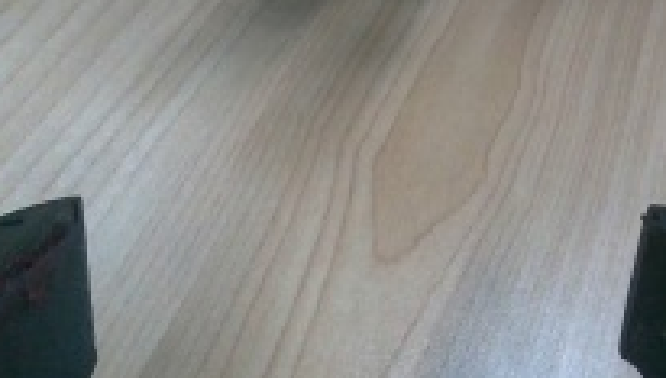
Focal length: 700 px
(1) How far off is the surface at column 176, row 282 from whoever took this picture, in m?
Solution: 0.125 meters.
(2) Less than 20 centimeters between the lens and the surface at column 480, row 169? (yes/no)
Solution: Yes.
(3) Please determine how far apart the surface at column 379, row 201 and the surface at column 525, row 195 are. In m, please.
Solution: 0.033 meters.
